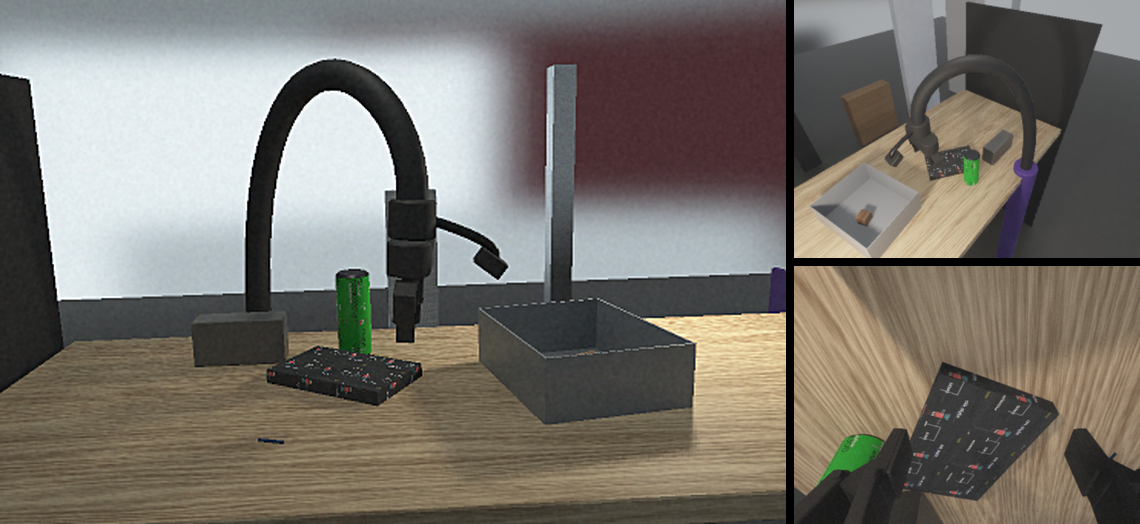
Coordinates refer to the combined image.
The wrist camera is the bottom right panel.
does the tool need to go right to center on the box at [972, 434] No.
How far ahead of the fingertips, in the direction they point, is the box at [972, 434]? Approximately 5.9 cm.
